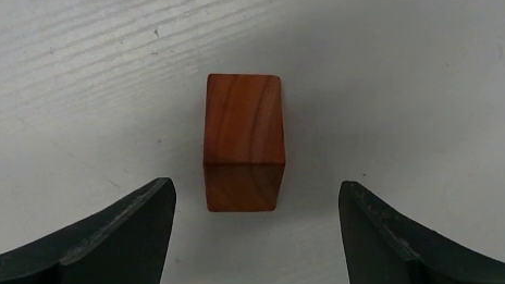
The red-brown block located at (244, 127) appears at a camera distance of 15.4 cm.
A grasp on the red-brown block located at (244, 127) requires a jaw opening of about 2.8 cm.
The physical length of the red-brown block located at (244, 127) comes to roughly 5.5 cm.
